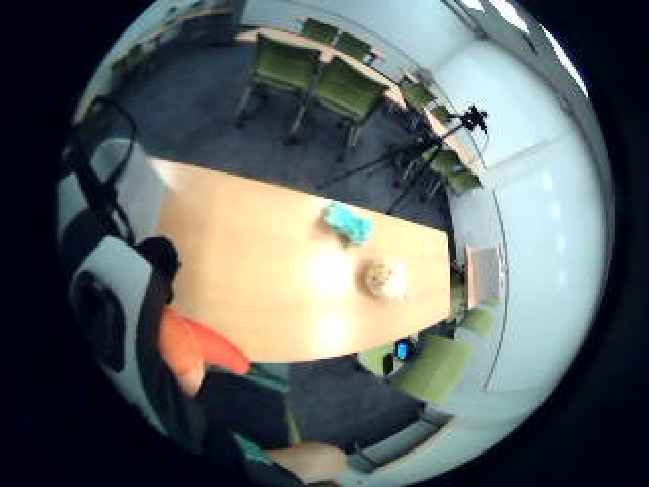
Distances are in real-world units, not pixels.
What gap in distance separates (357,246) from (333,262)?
9.2 centimetres

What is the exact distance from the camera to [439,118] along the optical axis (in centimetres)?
136.9

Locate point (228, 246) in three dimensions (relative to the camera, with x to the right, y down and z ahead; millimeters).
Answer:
(-225, 27, 302)

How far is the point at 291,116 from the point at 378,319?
164.4 centimetres

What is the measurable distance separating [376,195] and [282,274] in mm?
1281

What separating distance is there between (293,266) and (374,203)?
118.3 cm

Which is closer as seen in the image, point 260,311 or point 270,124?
point 260,311

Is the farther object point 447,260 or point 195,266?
point 447,260

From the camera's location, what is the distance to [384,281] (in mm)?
362

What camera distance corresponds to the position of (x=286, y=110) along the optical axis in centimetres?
117.6

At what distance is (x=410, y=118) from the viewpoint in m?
1.91

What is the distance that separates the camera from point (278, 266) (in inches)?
13.48

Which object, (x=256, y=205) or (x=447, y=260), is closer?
(x=256, y=205)

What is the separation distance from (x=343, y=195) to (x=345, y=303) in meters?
0.99

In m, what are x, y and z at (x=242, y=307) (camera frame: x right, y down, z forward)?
(-0.192, 0.161, 0.289)

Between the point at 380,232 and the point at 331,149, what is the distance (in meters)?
1.12

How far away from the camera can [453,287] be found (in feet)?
3.71

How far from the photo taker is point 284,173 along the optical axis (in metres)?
1.06

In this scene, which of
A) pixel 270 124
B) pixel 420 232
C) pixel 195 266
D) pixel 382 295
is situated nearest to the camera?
pixel 195 266

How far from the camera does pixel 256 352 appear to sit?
0.905ft

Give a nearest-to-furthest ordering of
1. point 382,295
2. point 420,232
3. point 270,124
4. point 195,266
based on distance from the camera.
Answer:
point 195,266 → point 382,295 → point 420,232 → point 270,124

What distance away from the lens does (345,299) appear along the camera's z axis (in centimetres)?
39.4

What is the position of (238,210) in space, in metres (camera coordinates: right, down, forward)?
(-0.214, -0.057, 0.325)
